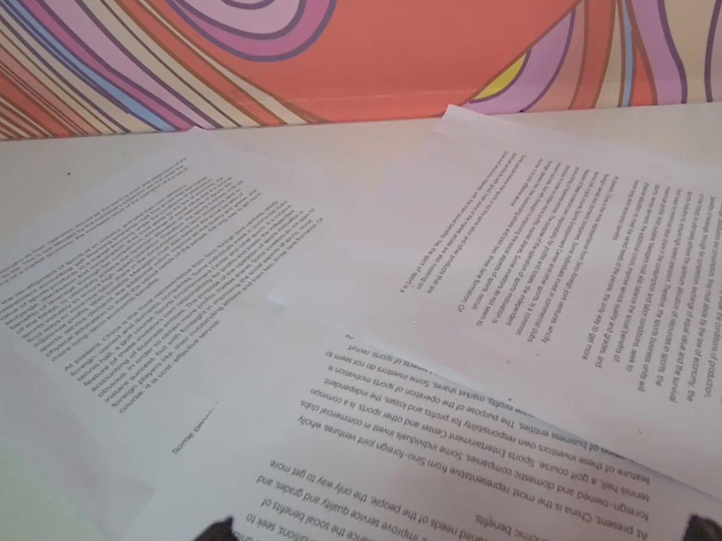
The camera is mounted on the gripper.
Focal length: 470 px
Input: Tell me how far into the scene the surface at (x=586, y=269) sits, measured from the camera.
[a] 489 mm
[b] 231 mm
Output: [b]
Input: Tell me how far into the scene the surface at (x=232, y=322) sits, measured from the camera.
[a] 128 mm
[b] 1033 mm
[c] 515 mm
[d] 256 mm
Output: [d]
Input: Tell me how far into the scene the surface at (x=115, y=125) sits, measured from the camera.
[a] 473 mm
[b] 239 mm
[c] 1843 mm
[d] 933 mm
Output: [a]
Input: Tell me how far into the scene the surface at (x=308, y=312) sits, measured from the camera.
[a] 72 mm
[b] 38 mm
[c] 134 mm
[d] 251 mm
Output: [d]
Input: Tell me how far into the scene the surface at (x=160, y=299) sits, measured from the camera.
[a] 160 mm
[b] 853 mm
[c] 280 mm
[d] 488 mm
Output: [c]
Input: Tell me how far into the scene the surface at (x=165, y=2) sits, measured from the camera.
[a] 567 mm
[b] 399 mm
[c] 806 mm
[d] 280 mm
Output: [b]
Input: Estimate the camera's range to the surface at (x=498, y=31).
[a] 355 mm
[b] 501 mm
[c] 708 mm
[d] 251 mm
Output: [a]
